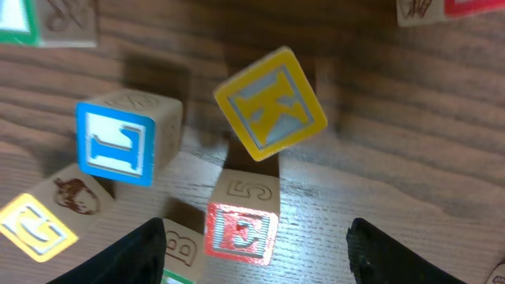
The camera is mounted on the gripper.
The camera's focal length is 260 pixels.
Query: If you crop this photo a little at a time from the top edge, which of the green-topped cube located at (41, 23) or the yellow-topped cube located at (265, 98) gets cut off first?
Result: the green-topped cube
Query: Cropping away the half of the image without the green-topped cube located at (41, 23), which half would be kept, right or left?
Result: left
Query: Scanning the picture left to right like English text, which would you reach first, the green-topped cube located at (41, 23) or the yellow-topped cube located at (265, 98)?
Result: the green-topped cube
